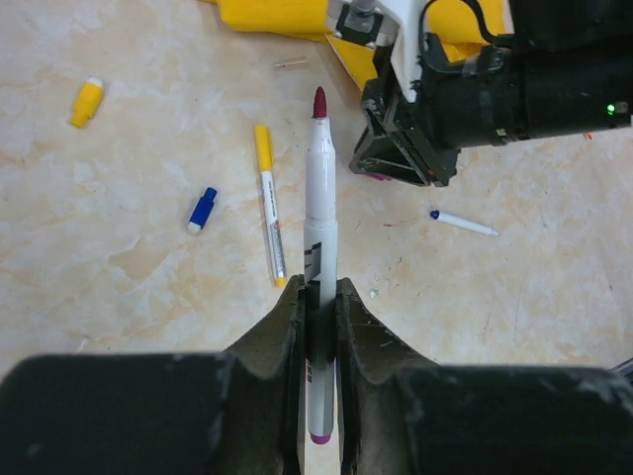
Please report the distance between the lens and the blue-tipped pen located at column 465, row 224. Roughly 39.7 centimetres.
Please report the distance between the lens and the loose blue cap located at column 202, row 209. Roughly 30.6 centimetres.
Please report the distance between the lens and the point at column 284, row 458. Roughly 7.5 centimetres.
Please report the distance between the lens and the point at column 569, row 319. Roughly 42.9 centimetres.
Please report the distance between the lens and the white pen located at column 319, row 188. Roughly 10.1 centimetres.
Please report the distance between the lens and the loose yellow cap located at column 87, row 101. Roughly 29.3 centimetres.
